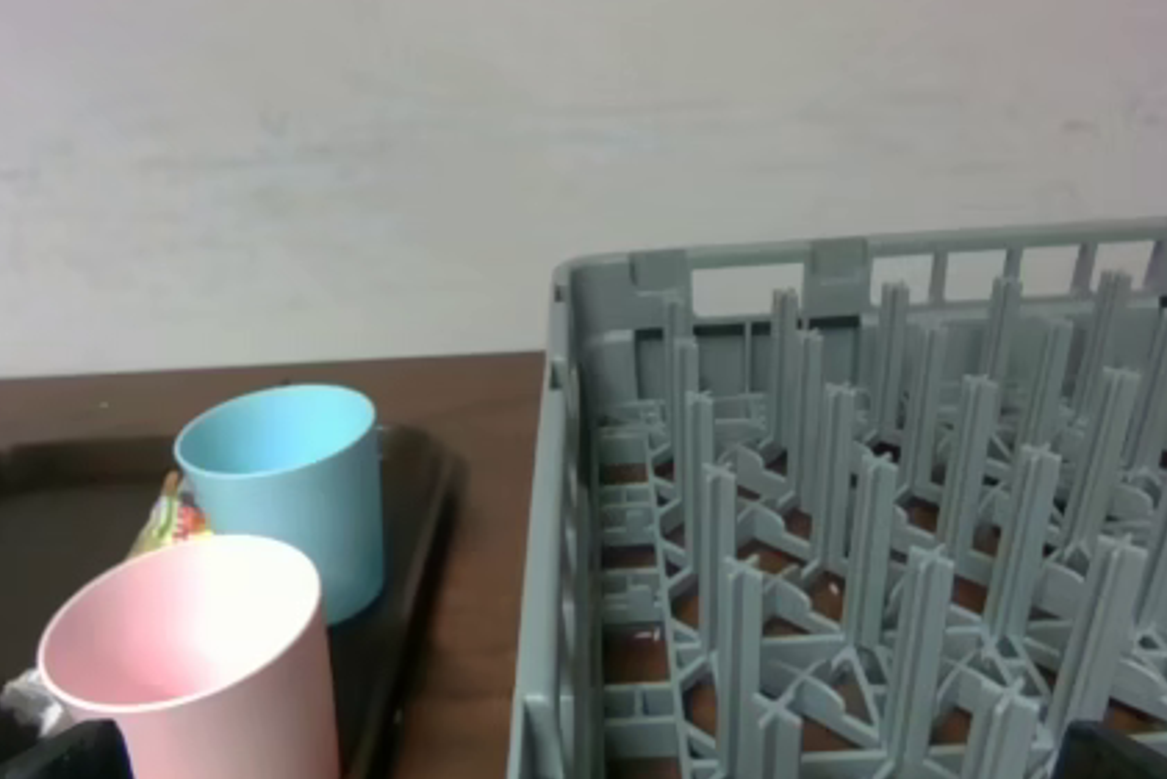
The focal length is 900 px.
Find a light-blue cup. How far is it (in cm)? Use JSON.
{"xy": [261, 489], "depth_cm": 32.7}
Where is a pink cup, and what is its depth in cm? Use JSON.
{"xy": [181, 652], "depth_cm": 29.1}
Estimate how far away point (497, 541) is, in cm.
43.0
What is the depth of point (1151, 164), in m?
0.55
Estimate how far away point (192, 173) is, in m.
0.58
